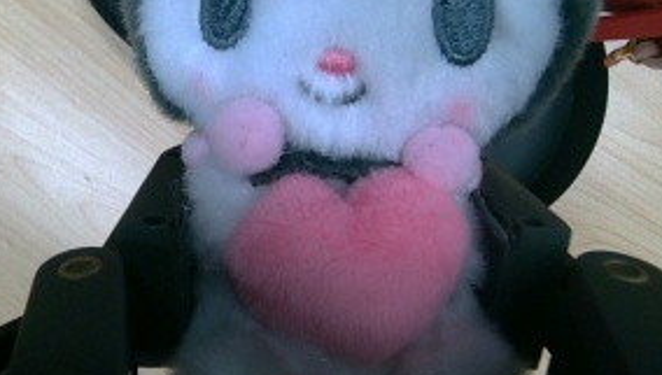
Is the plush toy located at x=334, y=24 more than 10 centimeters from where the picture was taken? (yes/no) No
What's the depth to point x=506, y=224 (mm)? 80 millimeters
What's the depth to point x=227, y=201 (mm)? 80 millimeters
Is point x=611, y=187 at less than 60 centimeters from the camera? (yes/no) Yes
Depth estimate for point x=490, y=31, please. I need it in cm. 7.3 centimeters
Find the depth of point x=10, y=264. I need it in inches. 11.0 inches
